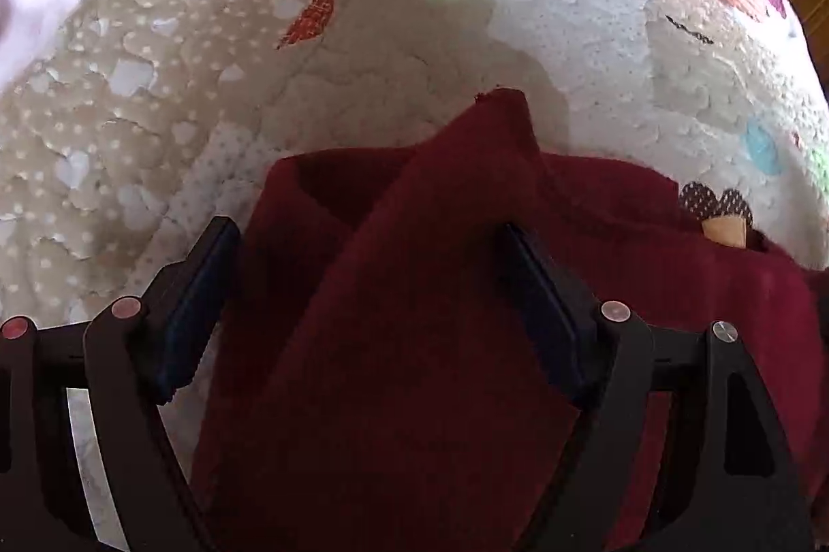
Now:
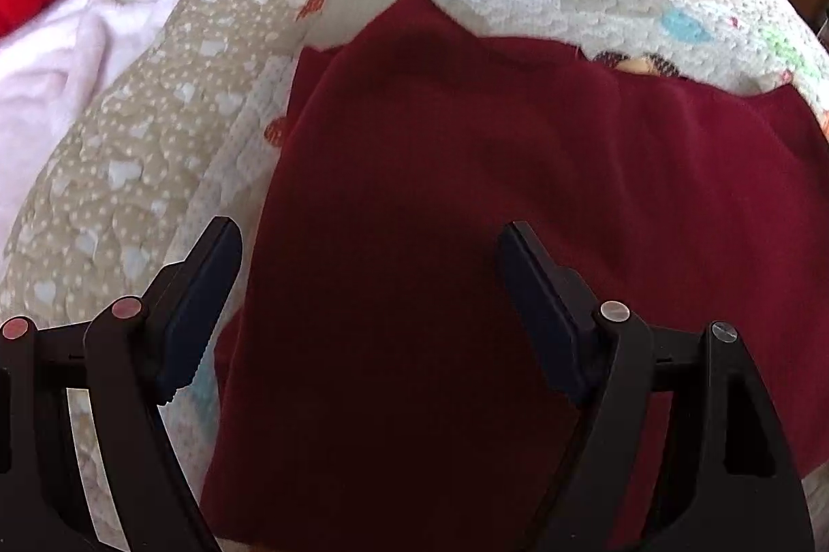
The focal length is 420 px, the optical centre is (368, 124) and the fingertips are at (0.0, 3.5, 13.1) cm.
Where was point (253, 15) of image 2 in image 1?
[210, 21]
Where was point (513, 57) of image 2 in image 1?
[605, 217]
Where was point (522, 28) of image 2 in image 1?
[609, 130]
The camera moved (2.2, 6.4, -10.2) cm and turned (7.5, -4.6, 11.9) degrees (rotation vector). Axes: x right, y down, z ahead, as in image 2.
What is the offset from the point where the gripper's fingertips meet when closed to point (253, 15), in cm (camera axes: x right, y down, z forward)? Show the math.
Match in image 1: (210, 21)
Lens distortion: small
Without the rotation = (210, 21) rotated by (-7.5, 4.6, -11.9) degrees = (238, 109)
Shift in y = 109 − 15 = 94 px
Pixels from centre = 109 − 124 = -15 px
Depth = (focal length × move down − pixels from centre × move ahead) ÷ shift = (420 × 6.4 − (-15) × (-10.2)) ÷ 94 = (2688 − 153) ÷ 94 = 2535 ÷ 94 = 27.0 cm
Right of the camera ≈ -7.8 cm
Down from the camera ≈ -7.4 cm
Offset = (right, down, depth) − fingertips = (-7.8, -7.4, 27.0) − (0.0, 3.5, 13.1) = (-7.8, -10.9, 13.9) cm
Between the fingers? no
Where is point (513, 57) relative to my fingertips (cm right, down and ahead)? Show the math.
Match in image 1: (605, 217)
Lens distortion: too large to triangulate
Depth by eye ≈ 20.4 cm
Right of the camera ≈ 7.4 cm
Down from the camera ≈ -3.4 cm
Offset = (right, down, depth) − fingertips = (7.4, -3.4, 20.4) − (0.0, 3.5, 13.1) = (7.4, -6.9, 7.3) cm
Between the fingers? no
